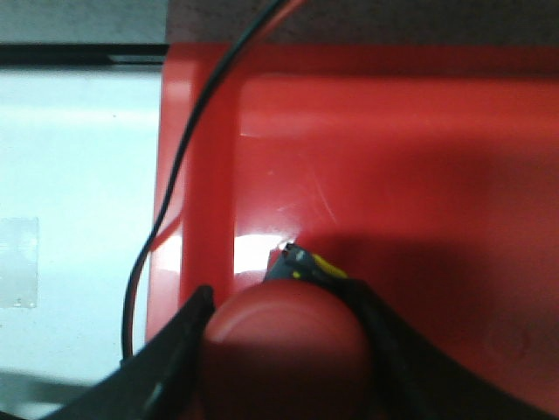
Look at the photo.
Query: please estimate depth for the surface at 93,308
I need it in inches. Roughly is fine. Write numbers in words.
Result: Seven inches
Query: Give me the difference in range between the surface at 538,304 and the red button located at 285,354, the first being farther. I need it in inches. Roughly is fine. Write numbers in words.
Result: Four inches
Query: distance camera the surface at 154,141
I need it in inches. Roughly is fine. Write numbers in words.
Result: Eight inches
Query: Depth to the surface at 24,155, please. I need it in inches. Roughly is fine. Write numbers in words.
Result: Eight inches
Query: What is the true 3D distance from the surface at 530,303 to the red button located at 285,354 (inches)? Roughly is fine. Write numbers in words.
Result: Five inches
Query: I want to know how far the surface at 318,195 is from the surface at 154,141. I need it in inches. Roughly is fine. Write numbers in words.
Result: Three inches
Query: does the red tray located at 420,157 sit further than 10 inches away from the lens
Result: No
